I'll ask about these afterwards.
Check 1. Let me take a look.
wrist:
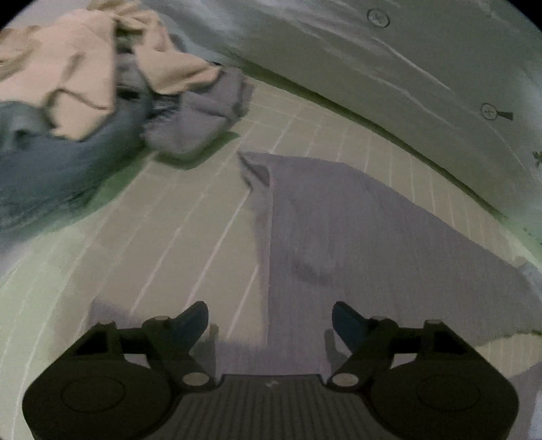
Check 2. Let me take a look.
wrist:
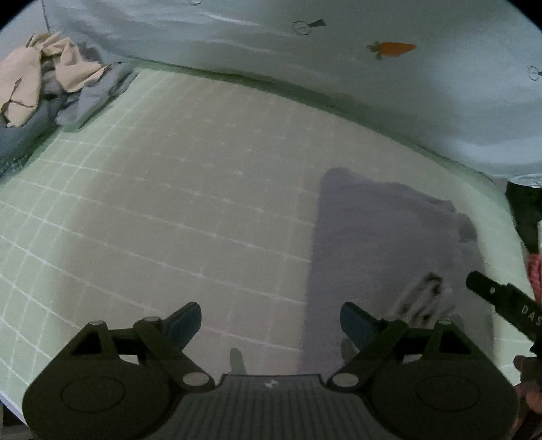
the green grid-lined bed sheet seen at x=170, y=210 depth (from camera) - 11.1 inches
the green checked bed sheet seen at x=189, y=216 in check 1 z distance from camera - 9.1 inches
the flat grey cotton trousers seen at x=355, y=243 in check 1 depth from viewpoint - 10.0 inches
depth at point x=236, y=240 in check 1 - 9.0 inches
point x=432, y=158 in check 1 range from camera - 13.8 inches
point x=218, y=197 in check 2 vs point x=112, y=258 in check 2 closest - point x=112, y=258 in check 2
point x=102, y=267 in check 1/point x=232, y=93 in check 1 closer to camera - point x=102, y=267 in check 1
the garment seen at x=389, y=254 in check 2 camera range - 11.0 inches
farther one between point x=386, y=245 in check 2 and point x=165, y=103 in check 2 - point x=165, y=103 in check 2
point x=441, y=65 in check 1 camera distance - 8.5 inches
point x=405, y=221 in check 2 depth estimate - 11.8 inches
